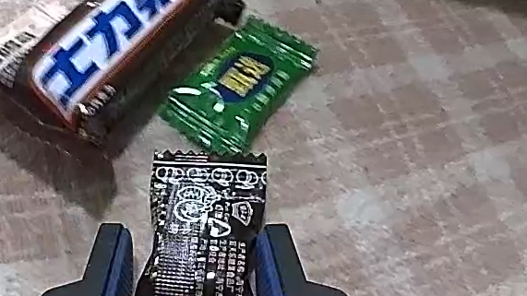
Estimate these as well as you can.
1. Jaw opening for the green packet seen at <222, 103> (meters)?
Just about 0.023 meters.
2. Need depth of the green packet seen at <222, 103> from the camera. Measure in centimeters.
About 15.3 centimeters.
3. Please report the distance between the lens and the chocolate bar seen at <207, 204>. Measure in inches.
5.0 inches or so.
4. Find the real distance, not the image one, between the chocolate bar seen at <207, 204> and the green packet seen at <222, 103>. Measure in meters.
Around 0.034 meters.
